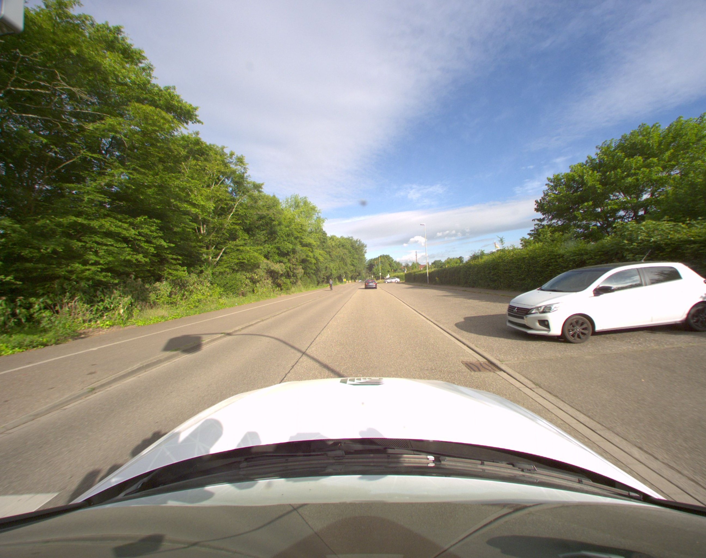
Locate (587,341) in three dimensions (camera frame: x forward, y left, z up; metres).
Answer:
(5.36, -4.66, -1.28)

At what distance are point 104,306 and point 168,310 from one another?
7.82 feet

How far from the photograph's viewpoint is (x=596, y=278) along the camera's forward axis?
17.9 ft

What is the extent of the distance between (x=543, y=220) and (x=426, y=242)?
1506cm

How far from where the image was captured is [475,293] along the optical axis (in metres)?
17.8

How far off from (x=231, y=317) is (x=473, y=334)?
9970 millimetres

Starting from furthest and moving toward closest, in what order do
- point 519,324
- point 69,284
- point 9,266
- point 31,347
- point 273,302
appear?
point 273,302 → point 69,284 → point 9,266 → point 31,347 → point 519,324

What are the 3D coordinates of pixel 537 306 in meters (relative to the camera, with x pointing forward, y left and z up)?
(5.73, -3.89, -0.63)

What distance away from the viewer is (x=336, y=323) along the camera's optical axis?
9.04m

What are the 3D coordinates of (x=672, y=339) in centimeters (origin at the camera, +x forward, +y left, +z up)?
(491, -586, -114)

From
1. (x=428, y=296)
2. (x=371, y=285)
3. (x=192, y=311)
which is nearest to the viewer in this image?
(x=192, y=311)

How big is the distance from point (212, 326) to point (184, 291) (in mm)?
8214

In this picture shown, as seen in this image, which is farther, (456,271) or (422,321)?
(456,271)

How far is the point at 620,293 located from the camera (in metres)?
5.75

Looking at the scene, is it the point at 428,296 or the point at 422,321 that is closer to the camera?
the point at 422,321

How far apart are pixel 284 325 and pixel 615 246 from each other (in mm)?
11805

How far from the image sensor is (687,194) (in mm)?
11180

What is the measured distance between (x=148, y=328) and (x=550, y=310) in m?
12.2

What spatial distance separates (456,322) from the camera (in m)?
8.48

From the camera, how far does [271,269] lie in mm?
27099

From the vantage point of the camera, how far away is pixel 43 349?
649 cm

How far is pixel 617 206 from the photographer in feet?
49.9

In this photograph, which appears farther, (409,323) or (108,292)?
(108,292)
